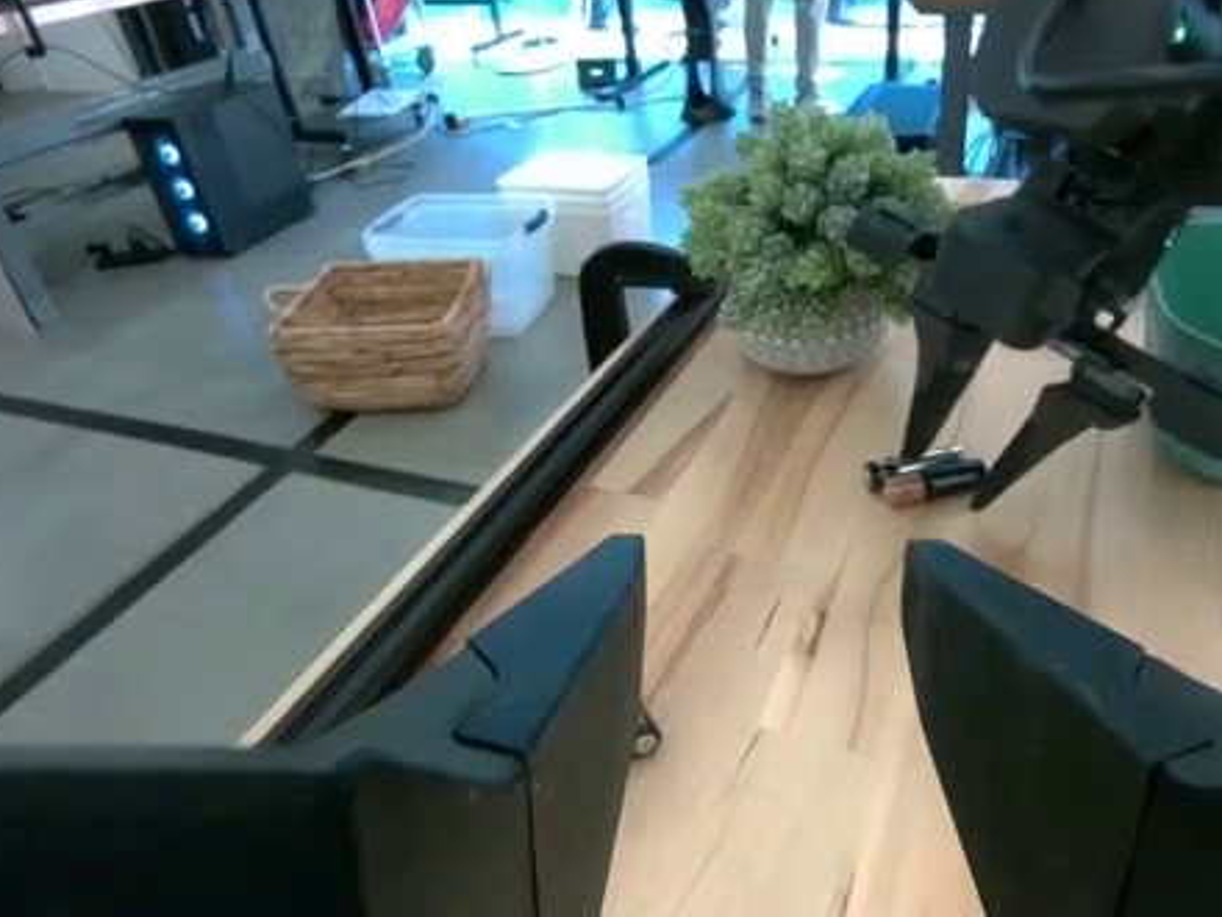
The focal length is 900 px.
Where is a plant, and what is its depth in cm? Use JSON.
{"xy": [776, 207], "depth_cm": 46.1}
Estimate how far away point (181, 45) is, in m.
3.309
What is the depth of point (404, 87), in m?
4.397
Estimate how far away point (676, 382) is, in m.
0.539
